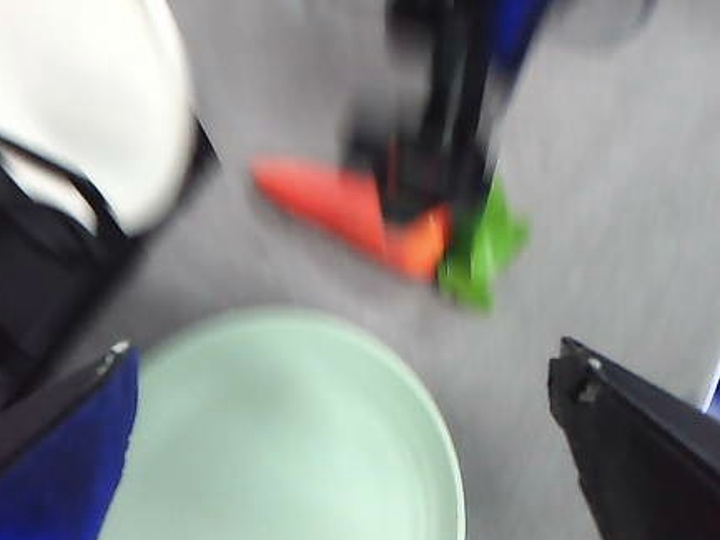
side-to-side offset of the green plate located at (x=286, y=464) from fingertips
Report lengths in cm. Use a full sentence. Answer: The TCP must translate sideways to align with the green plate located at (x=286, y=464), by 3.1 cm to the left.
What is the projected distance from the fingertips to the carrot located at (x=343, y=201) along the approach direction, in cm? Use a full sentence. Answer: Along the tool axis, the carrot located at (x=343, y=201) sits beyond the tool tip by 29.8 cm.
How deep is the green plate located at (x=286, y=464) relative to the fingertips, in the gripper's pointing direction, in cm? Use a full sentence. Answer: In the gripper's forward direction, the gap from the tips to the green plate located at (x=286, y=464) measures 20.6 cm.
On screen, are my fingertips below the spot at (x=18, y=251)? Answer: Yes.
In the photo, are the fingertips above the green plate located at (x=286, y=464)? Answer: Yes.
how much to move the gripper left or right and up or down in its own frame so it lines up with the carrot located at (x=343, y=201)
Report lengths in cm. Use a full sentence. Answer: The in-plane displacement from the gripper axis to the carrot located at (x=343, y=201) amounts to 0.2 cm to the left and 7.5 cm down.
